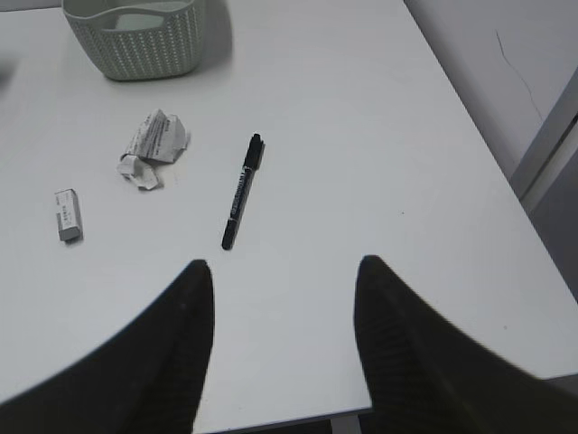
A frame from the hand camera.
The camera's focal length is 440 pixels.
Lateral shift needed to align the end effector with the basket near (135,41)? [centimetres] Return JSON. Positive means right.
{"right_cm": -15.1}

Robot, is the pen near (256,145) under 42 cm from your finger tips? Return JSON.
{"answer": true}

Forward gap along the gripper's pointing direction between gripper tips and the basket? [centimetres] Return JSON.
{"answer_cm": 40.3}

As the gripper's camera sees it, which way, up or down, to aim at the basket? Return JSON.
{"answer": "up"}

